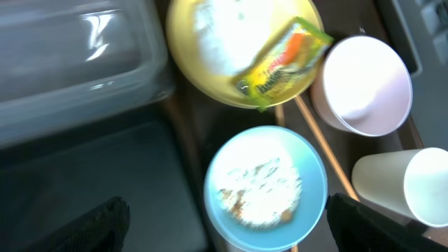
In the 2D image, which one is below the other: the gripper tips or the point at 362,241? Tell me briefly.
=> In the 2D image, the point at 362,241 is below the gripper tips.
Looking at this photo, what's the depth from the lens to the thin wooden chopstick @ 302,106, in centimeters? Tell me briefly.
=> Around 29.1 cm.
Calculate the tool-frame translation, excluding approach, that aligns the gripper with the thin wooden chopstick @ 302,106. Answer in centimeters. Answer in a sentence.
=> You'd move 9.9 cm to the right and 3.2 cm down.
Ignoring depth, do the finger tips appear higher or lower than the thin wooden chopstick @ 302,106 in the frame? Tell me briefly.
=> The finger tips are lower in the frame.
